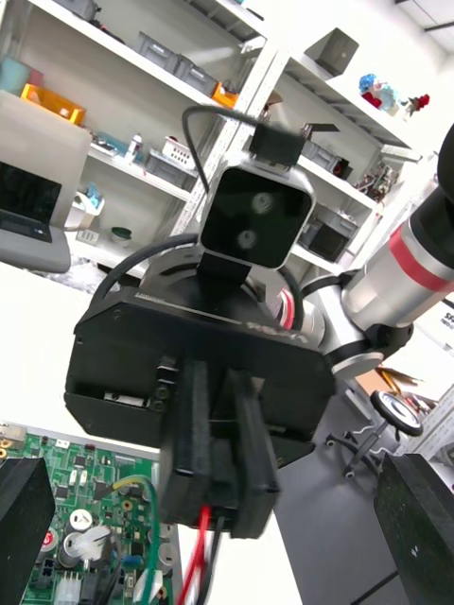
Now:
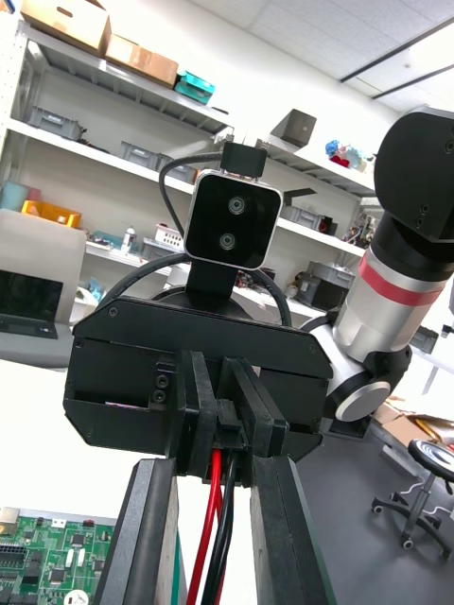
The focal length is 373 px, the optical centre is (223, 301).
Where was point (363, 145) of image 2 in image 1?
[400, 85]
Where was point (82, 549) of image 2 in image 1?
[84, 470]
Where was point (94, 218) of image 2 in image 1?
[99, 117]
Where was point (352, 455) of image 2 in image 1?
hidden
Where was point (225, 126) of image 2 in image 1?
[257, 34]
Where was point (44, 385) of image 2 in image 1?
[41, 295]
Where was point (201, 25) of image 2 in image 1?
out of view
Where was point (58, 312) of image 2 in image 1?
[53, 214]
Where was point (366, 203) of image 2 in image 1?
[387, 151]
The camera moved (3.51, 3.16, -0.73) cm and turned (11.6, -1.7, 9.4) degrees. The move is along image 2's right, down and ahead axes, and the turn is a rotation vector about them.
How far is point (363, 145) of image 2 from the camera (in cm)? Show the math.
Match in image 1: (400, 85)
Lens distortion: small
With the camera's turn undone = (400, 85) rotated by (-11.6, 1.7, -9.4) degrees = (367, 150)
Shift in y = 150 - 145 = 5 px, too small to triangulate
Depth ~ 300.6 cm
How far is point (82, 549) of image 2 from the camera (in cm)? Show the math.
Match in image 1: (84, 470)
Lens distortion: too large to triangulate
Depth ~ 33.0 cm
